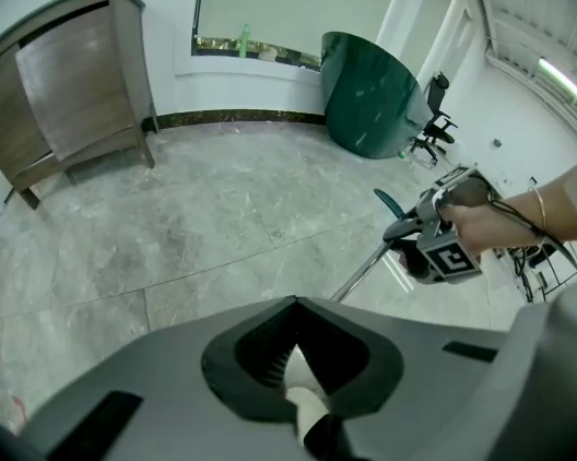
Input: Based on this photo, what's the distance between the black office chair at column 435, row 122 and the dark green rounded structure at column 367, row 92? A rough figure will do.
Output: 65 in
Input: Next, the distance between the surface at column 405, row 80 and the surface at column 220, row 114. A rough figure will do.
Output: 46 in
Input: Under 11 in from the camera, the dark green rounded structure at column 367, row 92? (Y/N)
Output: N
Input: What is the distance between the surface at column 376, row 241 and the surface at column 207, row 202, measured point to point? A rough figure will do.
Output: 28 in
